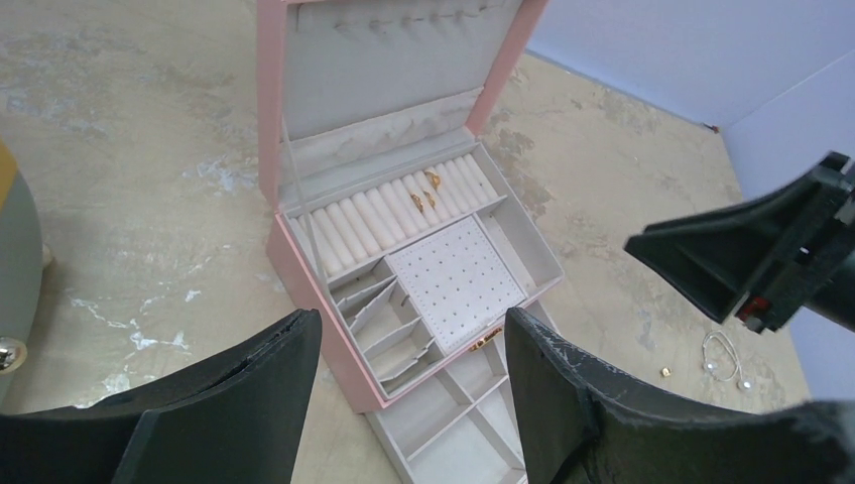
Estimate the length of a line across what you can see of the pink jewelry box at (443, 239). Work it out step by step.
Real span ≈ 26.2 cm
Edge pixels: (267, 243), (542, 237)
Apparent span = √((542 - 267)² + (243 - 237)²) = 275 px
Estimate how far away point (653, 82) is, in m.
0.802
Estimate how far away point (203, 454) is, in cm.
7.2
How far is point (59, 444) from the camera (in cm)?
4.5
